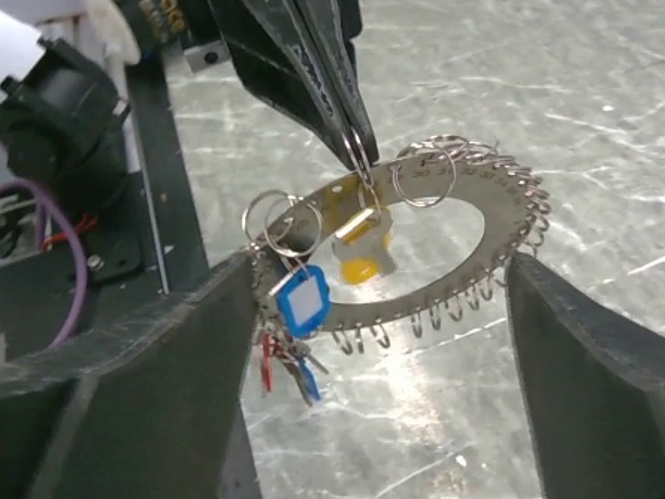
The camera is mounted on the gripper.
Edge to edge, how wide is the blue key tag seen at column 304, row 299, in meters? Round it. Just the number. 0.02
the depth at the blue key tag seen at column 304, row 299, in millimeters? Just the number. 213
